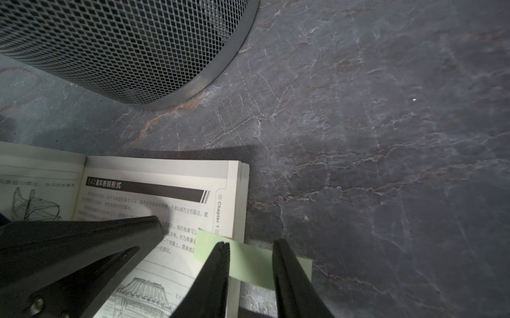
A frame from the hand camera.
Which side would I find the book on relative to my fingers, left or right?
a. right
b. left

b

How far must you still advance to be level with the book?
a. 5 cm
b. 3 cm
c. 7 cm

c

